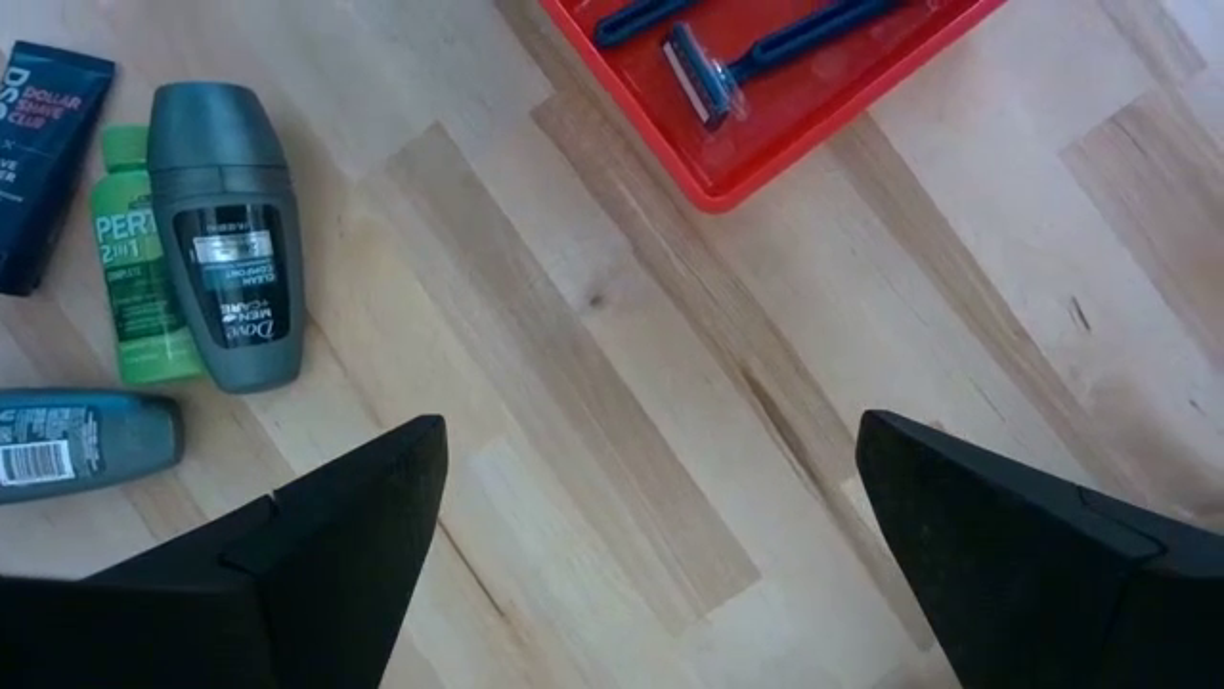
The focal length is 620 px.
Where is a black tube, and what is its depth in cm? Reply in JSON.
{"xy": [39, 111], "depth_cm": 24.5}
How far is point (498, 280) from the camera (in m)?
0.24
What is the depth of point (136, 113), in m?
0.25
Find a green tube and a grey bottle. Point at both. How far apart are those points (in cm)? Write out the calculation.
Green tube: at (127, 288), depth: about 22.8 cm
Grey bottle: at (226, 228), depth: about 21.2 cm
Gap in the image plane: about 5.1 cm
Depth gap = 22.8 - 21.2 = 1.6 cm
Distance = sqrt(gap in the image plane^2 + depth gap^2) = sqrt(5.1^2 + 1.6^2) = 5.3 cm
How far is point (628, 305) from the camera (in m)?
0.24
